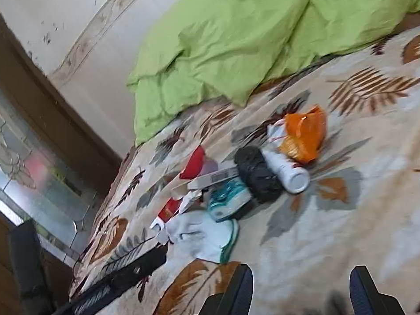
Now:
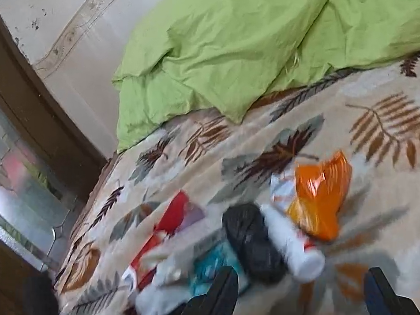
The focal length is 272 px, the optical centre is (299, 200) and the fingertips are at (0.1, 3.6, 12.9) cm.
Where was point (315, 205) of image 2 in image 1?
[299, 138]
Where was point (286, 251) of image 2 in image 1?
[279, 172]
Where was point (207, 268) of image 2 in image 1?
[221, 195]
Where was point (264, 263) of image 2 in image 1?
[265, 181]
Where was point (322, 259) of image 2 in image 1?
[307, 177]
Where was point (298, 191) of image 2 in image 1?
[287, 131]
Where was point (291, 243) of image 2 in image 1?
[284, 167]
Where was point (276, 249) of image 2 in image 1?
[273, 172]
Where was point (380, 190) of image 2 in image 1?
[349, 131]
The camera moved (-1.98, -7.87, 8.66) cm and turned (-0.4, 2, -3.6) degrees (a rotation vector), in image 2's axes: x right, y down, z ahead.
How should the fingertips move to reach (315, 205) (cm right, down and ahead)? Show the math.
Same point in image 1: (299, 138)
Lens distortion: small
With the camera's turn undone = (299, 138) rotated by (0.4, -2, 3.6) degrees = (293, 136)
Disparity in y = 136 − 205 = -69 px
Pixels from centre = 136 − 200 = -64 px
Depth = (focal length × move down − pixels from centre × move ahead) / disparity = (272 × (-7.87) − (-64) × 8.66) / (-69) = (-2140.64 − (-554.24)) / (-69) = -1586.4 / (-69) = 23.0 cm
Right of the camera = (x − centre x) × depth / focal length = (315 − 299) × 23.0 / 272 = 1.4 cm
Down from the camera = (y − centre y) × depth / focal length = (205 − 200) × 23.0 / 272 = 0.4 cm
From the fingertips = (right, down, depth) − fingertips = (1.4, 0.4, 23.0) − (0.1, 3.6, 12.9) = (1.3, -3.2, 10.1) cm
Is that point where the fingertips would close? no
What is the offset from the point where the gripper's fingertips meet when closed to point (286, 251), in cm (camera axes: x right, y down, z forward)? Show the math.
Same point in image 1: (279, 172)
Lens distortion: small
With the camera's turn undone = (279, 172) rotated by (0.4, -2, 3.6) degrees = (271, 168)
Disparity in y = 168 − 251 = -83 px
Pixels from centre = 168 − 200 = -32 px
Depth = (focal length × move down − pixels from centre × move ahead) / disparity = (272 × (-7.87) − (-32) × 8.66) / (-83) = (-2140.64 − (-277.12)) / (-83) = -1863.52 / (-83) = 22.5 cm
Right of the camera ≈ -1.2 cm
Down from the camera ≈ 4.3 cm
From the fingertips = (right, down, depth) − fingertips = (-1.2, 4.3, 22.5) − (0.1, 3.6, 12.9) = (-1.3, 0.7, 9.6) cm
Is that point where the fingertips would close? no
